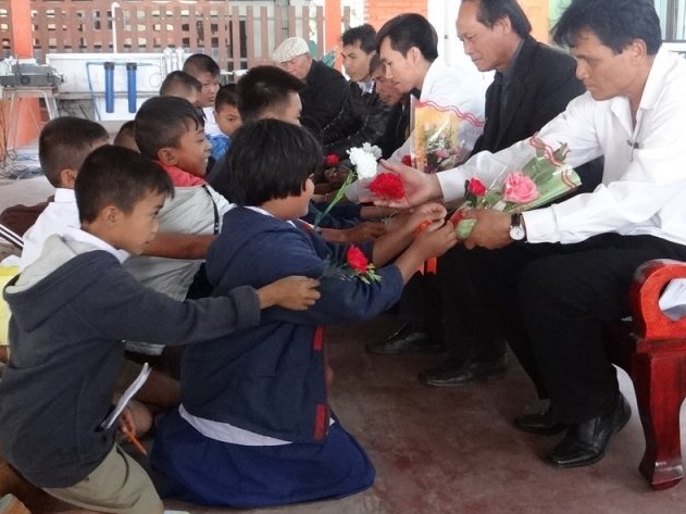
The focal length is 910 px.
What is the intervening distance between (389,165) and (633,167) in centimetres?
93

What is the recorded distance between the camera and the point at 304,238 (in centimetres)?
258

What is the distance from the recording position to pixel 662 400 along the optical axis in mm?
2489

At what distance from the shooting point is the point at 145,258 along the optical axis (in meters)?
3.09

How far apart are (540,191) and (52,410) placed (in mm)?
1503

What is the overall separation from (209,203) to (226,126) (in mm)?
1664

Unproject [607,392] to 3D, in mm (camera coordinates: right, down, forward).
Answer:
(798, 410, 2708)

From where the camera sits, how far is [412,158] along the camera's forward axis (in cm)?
359

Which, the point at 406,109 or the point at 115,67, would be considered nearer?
the point at 406,109

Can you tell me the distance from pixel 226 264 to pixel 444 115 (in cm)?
143

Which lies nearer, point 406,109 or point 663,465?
point 663,465

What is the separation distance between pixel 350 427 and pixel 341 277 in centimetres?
84

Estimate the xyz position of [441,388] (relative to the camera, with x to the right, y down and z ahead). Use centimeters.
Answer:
(37, 50, 341)

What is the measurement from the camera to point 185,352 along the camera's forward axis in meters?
2.68

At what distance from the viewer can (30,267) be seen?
7.05 ft

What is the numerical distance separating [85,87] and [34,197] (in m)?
6.44

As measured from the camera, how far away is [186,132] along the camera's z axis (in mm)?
3253

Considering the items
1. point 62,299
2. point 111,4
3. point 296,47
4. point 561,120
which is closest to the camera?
point 62,299

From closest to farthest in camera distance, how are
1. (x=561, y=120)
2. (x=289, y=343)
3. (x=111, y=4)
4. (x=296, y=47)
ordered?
1. (x=289, y=343)
2. (x=561, y=120)
3. (x=296, y=47)
4. (x=111, y=4)

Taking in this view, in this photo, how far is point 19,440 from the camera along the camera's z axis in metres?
2.18

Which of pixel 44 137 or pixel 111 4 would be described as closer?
pixel 44 137

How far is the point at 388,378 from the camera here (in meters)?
3.55

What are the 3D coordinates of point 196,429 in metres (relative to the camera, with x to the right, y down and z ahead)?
(-0.42, 0.50, 2.62)
